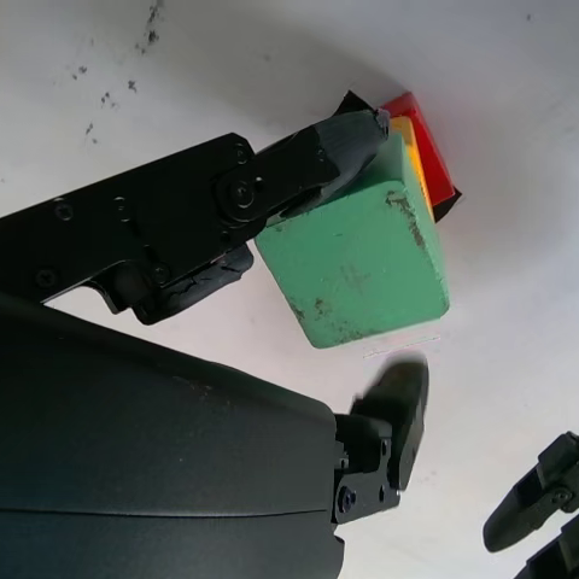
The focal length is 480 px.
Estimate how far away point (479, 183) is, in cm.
27.0
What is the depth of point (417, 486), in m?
0.417
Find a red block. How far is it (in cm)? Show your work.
Pixel: (404, 105)
Edge pixels: (396, 97), (448, 199)
Apparent span = sqrt((448 - 396)^2 + (199 - 97)^2) = 114 px
True span: about 5.8 cm
Distance = focal length * true span / apparent span = 480 * 5.8 / 114 = 24.4 cm
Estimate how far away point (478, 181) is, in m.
0.270
